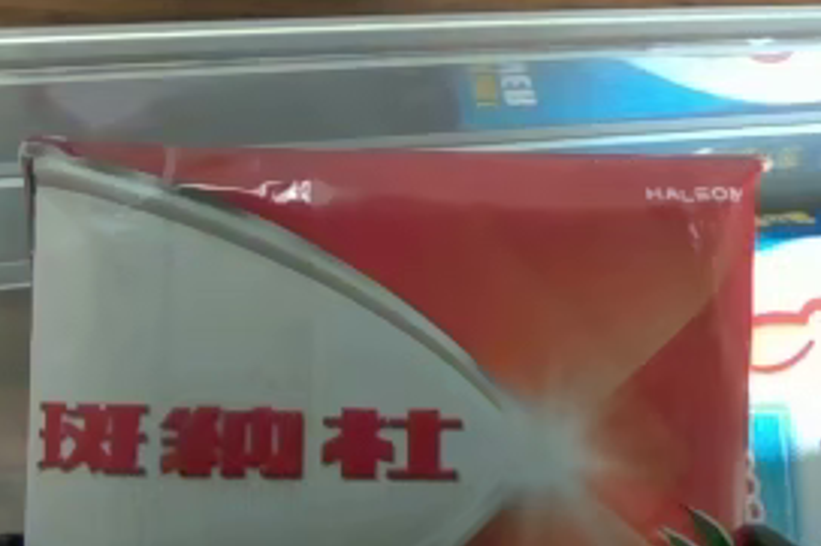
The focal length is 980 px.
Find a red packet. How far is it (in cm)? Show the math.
Position in the image: (387, 441)
Opposite edges: (30, 456), (743, 472)
Size in pixels = sqrt((743 - 30)**2 + (472 - 456)**2) = 713 px
Real size ~ 6.0 cm
Distance = focal length * real size / size in pixels = 980 * 6.0 / 713 = 8.2 cm
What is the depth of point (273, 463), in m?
0.081
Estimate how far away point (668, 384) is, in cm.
8.3
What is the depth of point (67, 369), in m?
0.080
